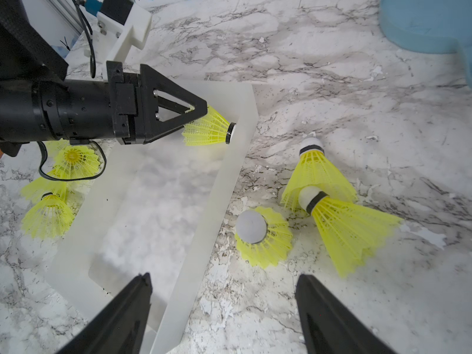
closer to fingertips, the blue dustpan at x=427, y=26 vs the pinched shuttlecock at x=355, y=227: The pinched shuttlecock
the neon yellow-green plastic shuttlecock at x=262, y=236 left/right from fingers: 35 millimetres right
fingers to the neon yellow-green plastic shuttlecock at x=262, y=236 forward along the tool axis: 62 millimetres
